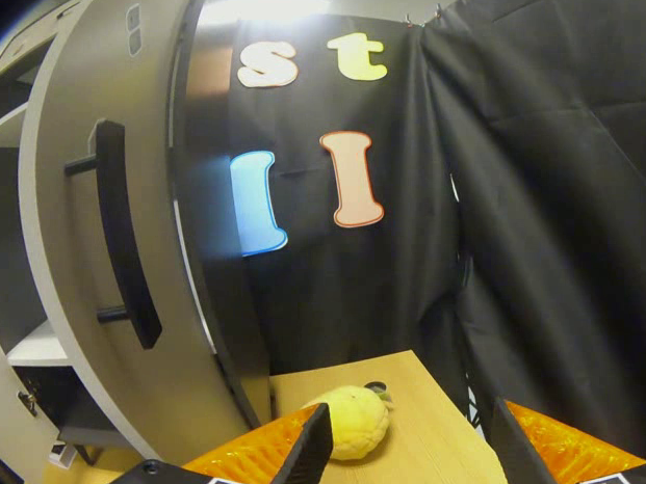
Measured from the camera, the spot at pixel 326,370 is 83.1 cm away.
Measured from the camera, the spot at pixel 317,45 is 95.6 cm away.
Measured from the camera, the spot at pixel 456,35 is 83.3 cm away.
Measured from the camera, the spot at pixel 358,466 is 47.7 cm away.
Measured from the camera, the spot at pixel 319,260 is 88.5 cm away.
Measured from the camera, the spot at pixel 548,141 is 57.2 cm away.
